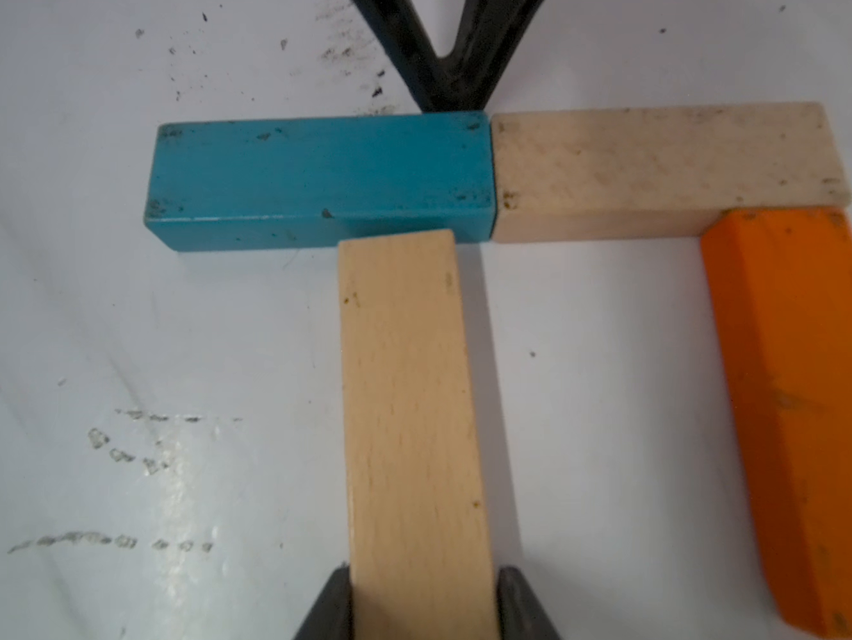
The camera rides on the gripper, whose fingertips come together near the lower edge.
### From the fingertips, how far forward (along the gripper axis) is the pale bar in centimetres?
1.1

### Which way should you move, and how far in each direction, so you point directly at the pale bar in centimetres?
left 0.2; up 2.9

